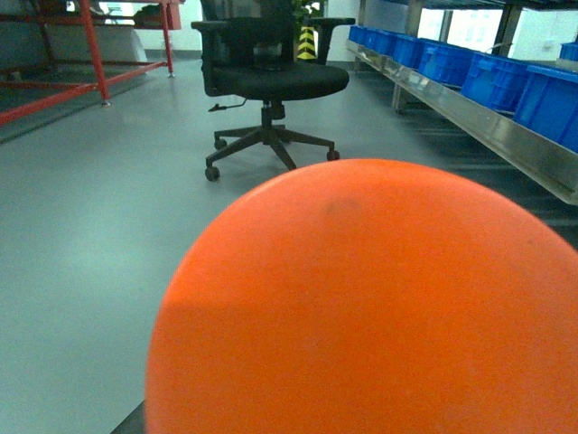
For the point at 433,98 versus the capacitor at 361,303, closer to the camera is the capacitor at 361,303.
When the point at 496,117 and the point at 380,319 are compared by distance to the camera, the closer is the point at 380,319.
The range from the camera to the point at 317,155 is 1885 millimetres.
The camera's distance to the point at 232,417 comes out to 63 millimetres.
